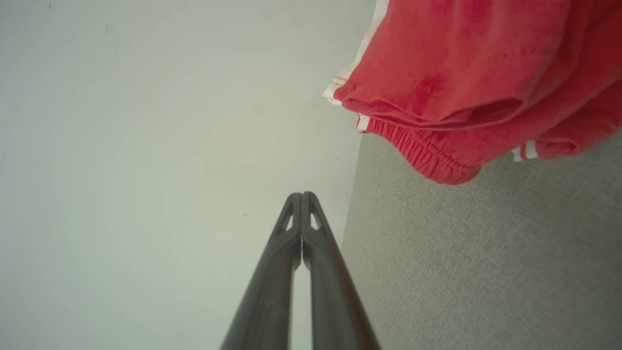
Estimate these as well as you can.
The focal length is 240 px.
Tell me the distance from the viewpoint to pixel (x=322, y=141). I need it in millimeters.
587 millimeters
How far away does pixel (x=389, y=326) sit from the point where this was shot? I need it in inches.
11.2 inches
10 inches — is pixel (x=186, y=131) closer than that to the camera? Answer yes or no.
no
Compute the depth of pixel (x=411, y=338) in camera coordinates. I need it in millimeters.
238 millimeters
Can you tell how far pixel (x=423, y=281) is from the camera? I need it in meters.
0.227 meters
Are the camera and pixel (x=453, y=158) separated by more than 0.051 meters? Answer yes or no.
yes
